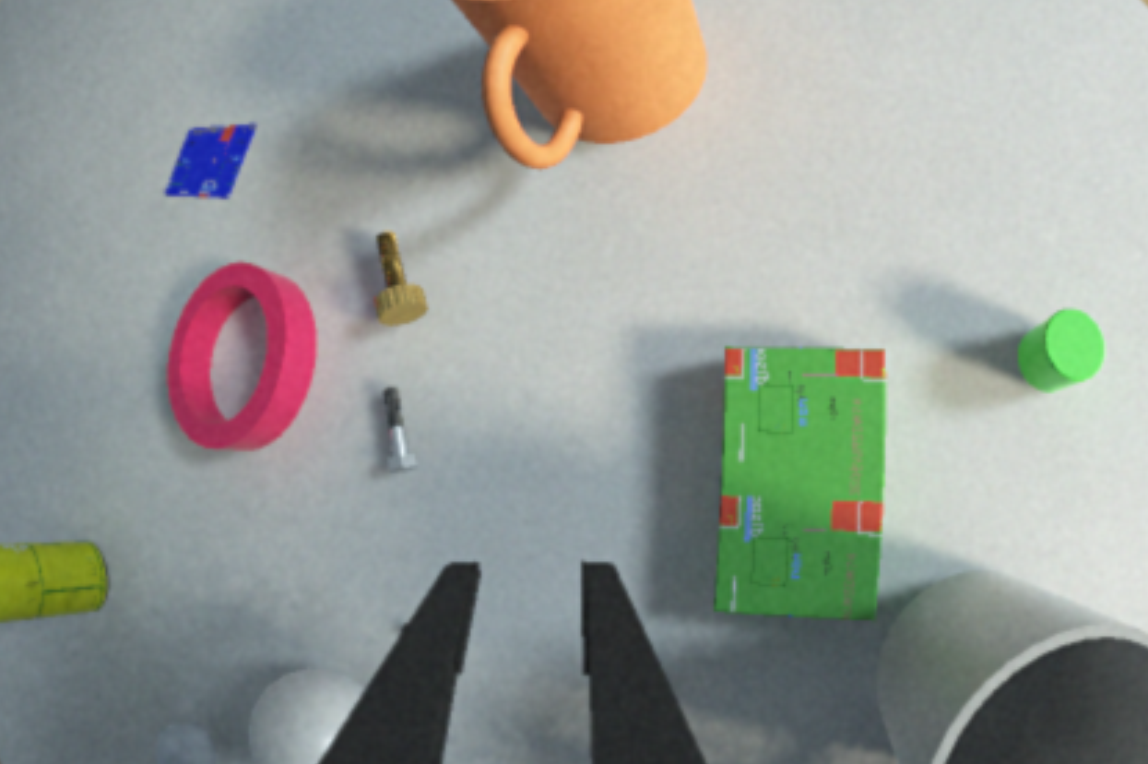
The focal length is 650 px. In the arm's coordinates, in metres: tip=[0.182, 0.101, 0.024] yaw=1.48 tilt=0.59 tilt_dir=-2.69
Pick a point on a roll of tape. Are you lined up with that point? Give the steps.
Roll of tape: at (280, 372)
Going straight down, the gripper lands at: (647, 531)
Gap right in the image: about -0.174 m
Gap up in the image: about 0.076 m
Image right, in the arm's axes = (cos(yaw), sin(yaw)) = (cos(1.48), sin(1.48)) = (0.091, 0.996)
Image up, in the arm's axes = (-sin(yaw), cos(yaw)) = (-0.996, 0.091)
Move = gap right * image right + gap up * image up = -0.174 * (0.091, 0.996) + 0.076 * (-0.996, 0.091) = (-0.092, -0.166) m
Goal = tip + move = (0.182, 0.101) + (-0.092, -0.166) = (0.090, -0.065) m
Distance to move = sqrt((-0.092)^2 + (-0.166)^2) = 0.190 m
Lined up (within 0.02 m)? 0.190 >= 0.02, so no
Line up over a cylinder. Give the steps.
Cylinder: at (1060, 350)
Going straight down, the gripper lands at: (647, 531)
Gap right in the image: about 0.159 m
Gap up in the image: about 0.060 m
Image right, in the arm's axes = (cos(yaw), sin(yaw)) = (cos(1.48), sin(1.48)) = (0.091, 0.996)
Image up, in the arm's axes = (-sin(yaw), cos(yaw)) = (-0.996, 0.091)
Move = gap right * image right + gap up * image up = 0.159 * (0.091, 0.996) + 0.060 * (-0.996, 0.091) = (-0.045, 0.164) m
Goal = tip + move = (0.182, 0.101) + (-0.045, 0.164) = (0.137, 0.265) m
Distance to move = sqrt((-0.045)^2 + 0.164^2) = 0.170 m
Lined up before moving (within 0.02 m)? 0.170 >= 0.02, so no
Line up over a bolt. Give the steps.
Bolt: at (396, 433)
Going straight down, the gripper lands at: (647, 531)
Gap right in the image: about -0.111 m
Gap up in the image: about 0.043 m
Image right, in the arm's axes = (cos(yaw), sin(yaw)) = (cos(1.48), sin(1.48)) = (0.091, 0.996)
Image up, in the arm's axes = (-sin(yaw), cos(yaw)) = (-0.996, 0.091)
Move = gap right * image right + gap up * image up = -0.111 * (0.091, 0.996) + 0.043 * (-0.996, 0.091) = (-0.053, -0.107) m
Goal = tip + move = (0.182, 0.101) + (-0.053, -0.107) = (0.129, -0.006) m
Distance to move = sqrt((-0.053)^2 + (-0.107)^2) = 0.119 m
Lined up before moving (within 0.02 m)? 0.119 >= 0.02, so no
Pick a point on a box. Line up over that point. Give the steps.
Box: at (800, 483)
Going straight down, the gripper lands at: (647, 531)
Gap right in the image: about 0.061 m
Gap up in the image: about 0.018 m
Image right, in the arm's axes = (cos(yaw), sin(yaw)) = (cos(1.48), sin(1.48)) = (0.091, 0.996)
Image up, in the arm's axes = (-sin(yaw), cos(yaw)) = (-0.996, 0.091)
Move = gap right * image right + gap up * image up = 0.061 * (0.091, 0.996) + 0.018 * (-0.996, 0.091) = (-0.012, 0.062) m
Goal = tip + move = (0.182, 0.101) + (-0.012, 0.062) = (0.170, 0.163) m
Distance to move = sqrt((-0.012)^2 + 0.062^2) = 0.063 m
Lined up before moving (within 0.02 m)? 0.063 >= 0.02, so no
